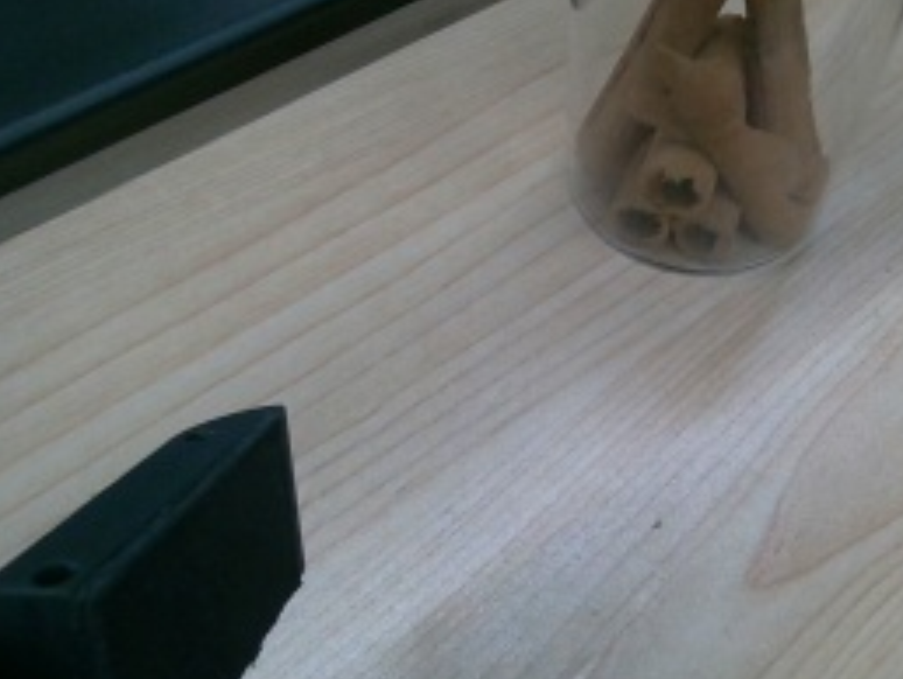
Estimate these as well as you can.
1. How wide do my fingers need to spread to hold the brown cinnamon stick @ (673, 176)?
1.5 centimetres.
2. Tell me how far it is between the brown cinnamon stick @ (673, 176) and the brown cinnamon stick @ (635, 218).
1.6 centimetres.
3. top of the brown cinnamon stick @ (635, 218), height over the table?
2.2 centimetres.
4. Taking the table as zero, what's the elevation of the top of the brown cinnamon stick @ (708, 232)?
1.9 centimetres.
